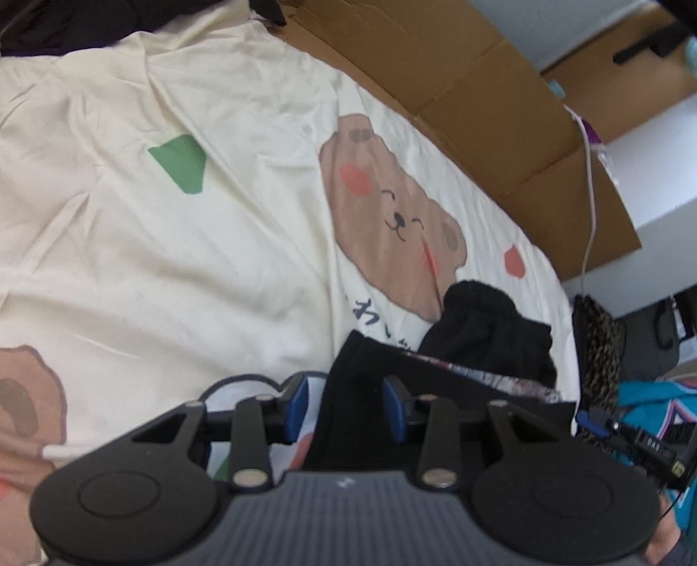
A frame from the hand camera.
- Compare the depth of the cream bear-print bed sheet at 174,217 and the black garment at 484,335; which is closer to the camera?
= cream bear-print bed sheet
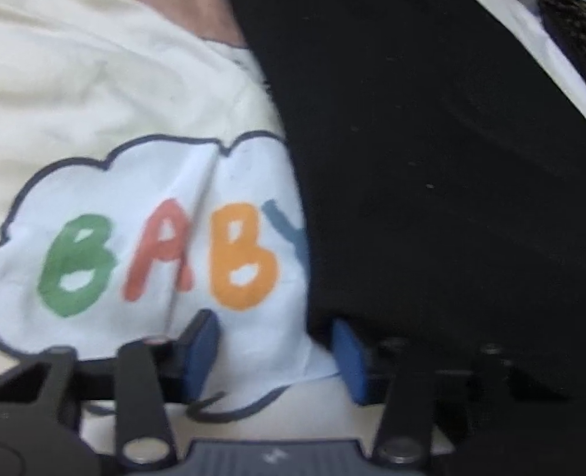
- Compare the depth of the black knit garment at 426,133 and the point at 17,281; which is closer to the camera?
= point at 17,281
